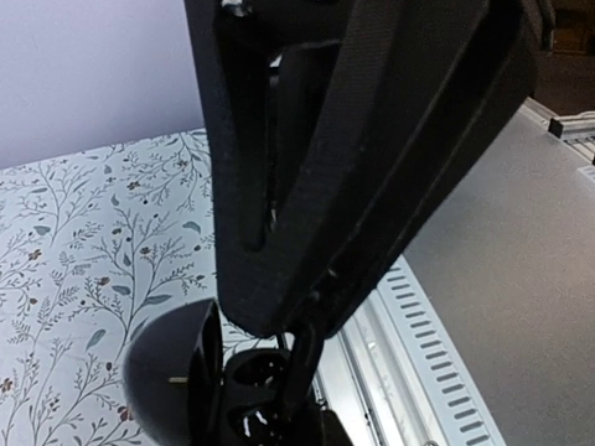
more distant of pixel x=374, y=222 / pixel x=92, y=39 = pixel x=92, y=39
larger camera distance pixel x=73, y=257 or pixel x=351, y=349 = pixel x=73, y=257
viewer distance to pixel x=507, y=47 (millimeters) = 67
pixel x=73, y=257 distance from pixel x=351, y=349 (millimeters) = 308
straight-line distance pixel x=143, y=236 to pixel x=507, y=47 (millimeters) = 432
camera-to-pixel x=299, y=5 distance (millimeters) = 70
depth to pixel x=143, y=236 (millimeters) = 443
